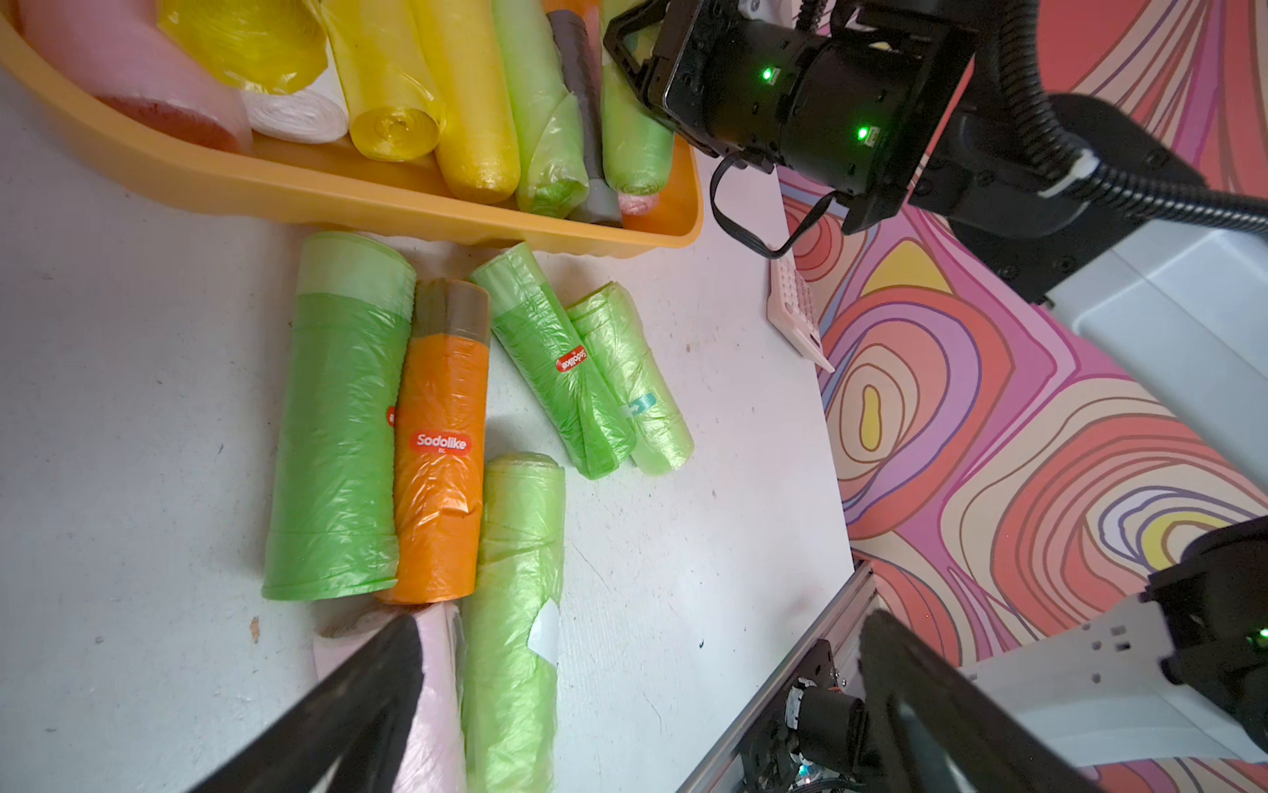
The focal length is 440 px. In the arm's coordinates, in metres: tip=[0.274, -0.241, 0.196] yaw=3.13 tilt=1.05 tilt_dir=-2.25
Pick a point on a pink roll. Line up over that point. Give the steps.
Pink roll: at (442, 694)
Spot straight below the gripper: (389, 585)
Gap right in the picture ≈ 0.026 m
Gap up in the picture ≈ -0.043 m
Picture right, in the arm's axes = (cos(yaw), sin(yaw)) = (cos(3.13), sin(3.13)) = (-1.000, 0.012)
Picture up, in the arm's axes = (-sin(yaw), cos(yaw)) = (-0.012, -1.000)
Move = gap right * picture right + gap up * picture up = 0.026 * (-1.000, 0.012) + (-0.043) * (-0.012, -1.000) = (-0.025, 0.043) m
Target = tip + move = (0.274, -0.241) + (-0.025, 0.043) = (0.249, -0.198) m
Distance to move = sqrt((-0.025)^2 + 0.043^2) = 0.050 m
Lined up to begin with (within 0.02 m)? 0.050 >= 0.02, so no
